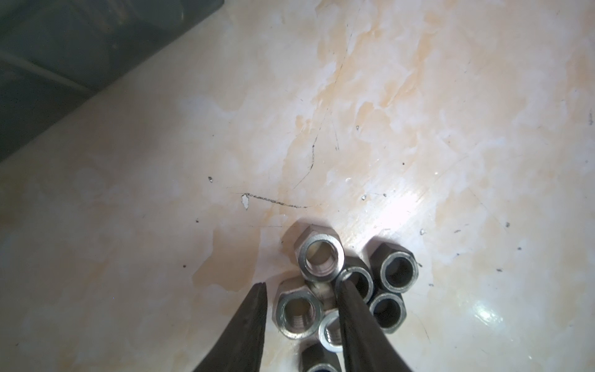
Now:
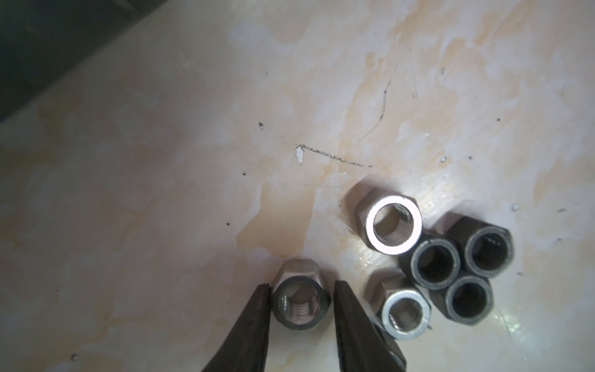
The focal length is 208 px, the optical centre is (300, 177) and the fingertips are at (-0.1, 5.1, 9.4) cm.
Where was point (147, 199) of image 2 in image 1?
[108, 250]
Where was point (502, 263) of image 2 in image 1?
[410, 280]
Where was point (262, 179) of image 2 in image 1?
[213, 224]
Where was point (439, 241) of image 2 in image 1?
[356, 269]
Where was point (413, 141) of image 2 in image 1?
[339, 185]
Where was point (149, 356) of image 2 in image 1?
out of view
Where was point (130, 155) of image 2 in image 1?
[90, 211]
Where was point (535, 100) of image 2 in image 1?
[429, 147]
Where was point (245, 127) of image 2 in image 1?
[196, 181]
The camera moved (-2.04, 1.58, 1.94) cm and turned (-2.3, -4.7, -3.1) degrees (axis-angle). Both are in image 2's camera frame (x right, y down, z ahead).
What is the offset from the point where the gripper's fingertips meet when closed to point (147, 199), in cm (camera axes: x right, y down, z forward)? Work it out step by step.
Match in image 1: (108, 250)
Lens distortion: small, but non-square pixels can throw off triangulation
Depth by eye ≈ 9.6 cm
Right of the camera = (x - centre x) * depth / focal length = (147 - 300) * 9.6 / 208 = -7.1 cm
Down from the camera = (y - centre y) * depth / focal length = (199 - 177) * 9.6 / 208 = 1.0 cm
From the fingertips = (right, down, depth) - fingertips = (-7.1, 1.0, 9.6) - (-0.1, 5.1, 9.4) = (-7.0, -4.1, 0.2) cm
If I closed now, would that point be between the fingertips? no
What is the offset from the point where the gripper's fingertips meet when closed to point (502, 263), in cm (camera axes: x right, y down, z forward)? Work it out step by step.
Match in image 1: (410, 280)
Lens distortion: small
With the camera's turn undone = (410, 280) rotated by (2.3, 4.7, 3.1) degrees = (425, 281)
Parallax in x = 425 - 502 = -77 px
Pixels from centre = 425 - 300 = 125 px
Depth = (focal length * move right - pixels from centre * move ahead) / parallax = (208 * (-2.04) - 125 * 1.94) / (-77) = (-424.32 - 242.5) / (-77) = -666.82 / (-77) = 8.7 cm
Right of the camera ≈ 8.4 cm
Down from the camera ≈ 3.4 cm
From the fingertips = (right, down, depth) - fingertips = (8.4, 3.4, 8.7) - (-0.1, 5.1, 9.4) = (8.5, -1.7, -0.7) cm
If I closed now, would that point be between the fingertips? no
